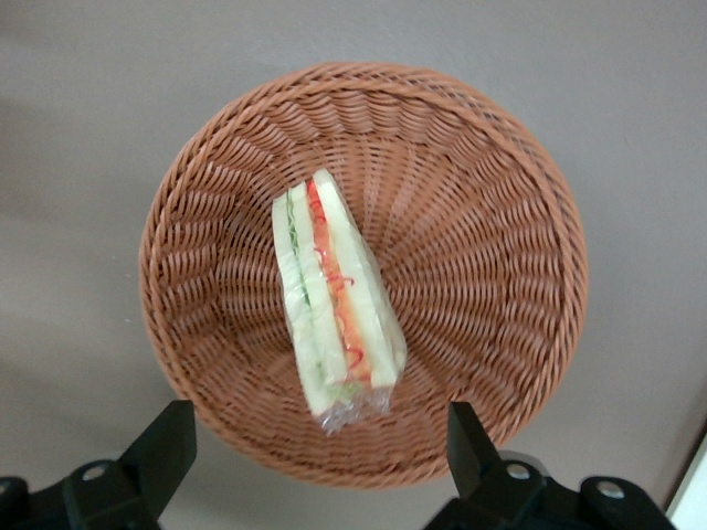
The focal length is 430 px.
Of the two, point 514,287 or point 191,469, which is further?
point 191,469

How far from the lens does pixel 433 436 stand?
324 mm

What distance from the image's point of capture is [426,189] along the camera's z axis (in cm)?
30.0

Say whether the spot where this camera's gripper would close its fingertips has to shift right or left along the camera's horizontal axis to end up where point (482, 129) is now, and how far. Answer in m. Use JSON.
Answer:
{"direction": "right", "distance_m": 0.086}

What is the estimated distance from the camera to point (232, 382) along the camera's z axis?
328mm

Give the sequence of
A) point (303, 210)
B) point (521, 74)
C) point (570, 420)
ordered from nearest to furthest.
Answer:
point (303, 210), point (521, 74), point (570, 420)

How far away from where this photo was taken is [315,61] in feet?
0.968

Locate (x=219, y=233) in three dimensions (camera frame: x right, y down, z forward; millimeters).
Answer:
(-101, -27, 315)

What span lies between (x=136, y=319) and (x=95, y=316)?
3.4cm

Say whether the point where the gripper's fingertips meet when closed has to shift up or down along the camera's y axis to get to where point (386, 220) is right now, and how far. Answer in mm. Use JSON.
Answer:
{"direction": "up", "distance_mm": 88}

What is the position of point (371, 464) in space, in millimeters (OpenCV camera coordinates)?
(12, 146, 323)

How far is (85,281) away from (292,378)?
18.2 centimetres

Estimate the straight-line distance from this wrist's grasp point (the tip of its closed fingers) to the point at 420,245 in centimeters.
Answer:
17.1

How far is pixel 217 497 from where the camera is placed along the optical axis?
39.0 centimetres

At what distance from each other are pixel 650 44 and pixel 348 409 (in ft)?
1.016

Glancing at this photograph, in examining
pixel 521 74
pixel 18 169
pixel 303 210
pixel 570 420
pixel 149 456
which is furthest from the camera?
pixel 570 420

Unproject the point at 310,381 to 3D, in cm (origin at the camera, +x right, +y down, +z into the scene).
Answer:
(-2.3, 5.7, 22.0)

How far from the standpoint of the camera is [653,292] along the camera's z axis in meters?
0.333

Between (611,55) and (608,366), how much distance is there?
0.235 m

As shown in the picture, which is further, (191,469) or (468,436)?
(191,469)

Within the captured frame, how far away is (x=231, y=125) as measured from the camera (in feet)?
0.826

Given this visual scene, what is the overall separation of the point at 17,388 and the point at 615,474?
52.5 cm

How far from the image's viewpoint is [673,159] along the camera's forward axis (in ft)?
1.008

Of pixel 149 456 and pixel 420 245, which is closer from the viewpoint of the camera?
pixel 149 456

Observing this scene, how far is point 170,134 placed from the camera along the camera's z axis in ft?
1.013

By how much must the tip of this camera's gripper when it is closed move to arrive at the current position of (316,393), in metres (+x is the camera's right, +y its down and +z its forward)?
(-0.008, 0.010, 0.053)

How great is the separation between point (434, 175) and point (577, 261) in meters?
0.108
